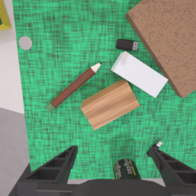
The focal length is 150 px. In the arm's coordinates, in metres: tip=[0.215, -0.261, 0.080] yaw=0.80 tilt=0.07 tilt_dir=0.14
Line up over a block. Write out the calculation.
Block: at (109, 104)
Going straight down, the gripper lands at: (105, 110)
Gap right in the picture ≈ 0.007 m
Gap up in the picture ≈ 0.011 m
Picture right, in the arm's axes = (cos(yaw), sin(yaw)) = (cos(0.80), sin(0.80)) = (0.697, 0.717)
Picture up, in the arm's axes = (-sin(yaw), cos(yaw)) = (-0.717, 0.697)
Move = gap right * picture right + gap up * picture up = 0.007 * (0.697, 0.717) + 0.011 * (-0.717, 0.697) = (-0.003, 0.013) m
Target = tip + move = (0.215, -0.261) + (-0.003, 0.013) = (0.212, -0.248) m
Distance to move = sqrt((-0.003)^2 + 0.013^2) = 0.013 m
Lined up already (within 0.02 m)? 0.013 < 0.02, so yes
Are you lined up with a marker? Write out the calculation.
Marker: at (73, 87)
Going straight down, the gripper lands at: (105, 110)
Gap right in the picture ≈ -0.059 m
Gap up in the picture ≈ 0.035 m
Picture right, in the arm's axes = (cos(yaw), sin(yaw)) = (cos(0.80), sin(0.80)) = (0.697, 0.717)
Picture up, in the arm's axes = (-sin(yaw), cos(yaw)) = (-0.717, 0.697)
Move = gap right * picture right + gap up * picture up = -0.059 * (0.697, 0.717) + 0.035 * (-0.717, 0.697) = (-0.066, -0.018) m
Target = tip + move = (0.215, -0.261) + (-0.066, -0.018) = (0.149, -0.279) m
Distance to move = sqrt((-0.066)^2 + (-0.018)^2) = 0.068 m
Lined up (within 0.02 m)? 0.068 >= 0.02, so no
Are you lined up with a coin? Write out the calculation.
Coin: at (25, 43)
Going straight down, the gripper lands at: (105, 110)
Gap right in the picture ≈ -0.145 m
Gap up in the picture ≈ 0.115 m
Picture right, in the arm's axes = (cos(yaw), sin(yaw)) = (cos(0.80), sin(0.80)) = (0.697, 0.717)
Picture up, in the arm's axes = (-sin(yaw), cos(yaw)) = (-0.717, 0.697)
Move = gap right * picture right + gap up * picture up = -0.145 * (0.697, 0.717) + 0.115 * (-0.717, 0.697) = (-0.184, -0.024) m
Target = tip + move = (0.215, -0.261) + (-0.184, -0.024) = (0.031, -0.285) m
Distance to move = sqrt((-0.184)^2 + (-0.024)^2) = 0.186 m
Lined up (within 0.02 m)? 0.186 >= 0.02, so no
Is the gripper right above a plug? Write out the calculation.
Plug: at (126, 44)
Going straight down, the gripper lands at: (105, 110)
Gap right in the picture ≈ 0.039 m
Gap up in the picture ≈ 0.113 m
Picture right, in the arm's axes = (cos(yaw), sin(yaw)) = (cos(0.80), sin(0.80)) = (0.697, 0.717)
Picture up, in the arm's axes = (-sin(yaw), cos(yaw)) = (-0.717, 0.697)
Move = gap right * picture right + gap up * picture up = 0.039 * (0.697, 0.717) + 0.113 * (-0.717, 0.697) = (-0.054, 0.107) m
Target = tip + move = (0.215, -0.261) + (-0.054, 0.107) = (0.161, -0.154) m
Distance to move = sqrt((-0.054)^2 + 0.107^2) = 0.120 m
Lined up (within 0.02 m)? 0.120 >= 0.02, so no
